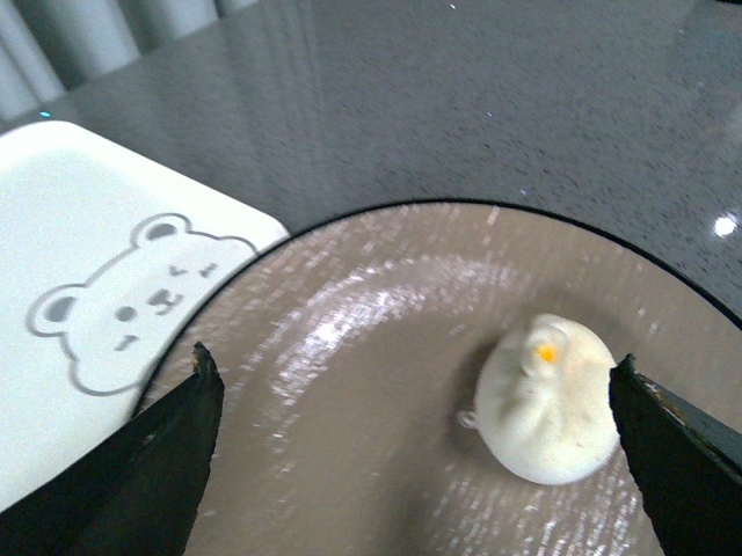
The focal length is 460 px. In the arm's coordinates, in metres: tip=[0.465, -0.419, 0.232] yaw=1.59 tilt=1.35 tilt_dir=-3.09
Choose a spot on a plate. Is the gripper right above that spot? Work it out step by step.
Plate: pixel (351, 338)
Going straight down, the gripper lands at: (421, 517)
Offset right in the image ≈ -0.024 m
Offset up in the image ≈ 0.066 m
Image right, in the arm's axes = (cos(yaw), sin(yaw)) = (cos(1.59), sin(1.59)) = (-0.019, 1.000)
Image up, in the arm's axes = (-sin(yaw), cos(yaw)) = (-1.000, -0.019)
Move = offset right · image right + offset up · image up = -0.024 · (-0.019, 1.000) + 0.066 · (-1.000, -0.019) = (-0.066, -0.025) m
New position = tip + move = (0.465, -0.419) + (-0.066, -0.025) = (0.399, -0.444) m
Length of the move = √((-0.066)² + (-0.025)²) = 0.071 m
Lined up (within 0.02 m)? 0.071 ≥ 0.02, so no
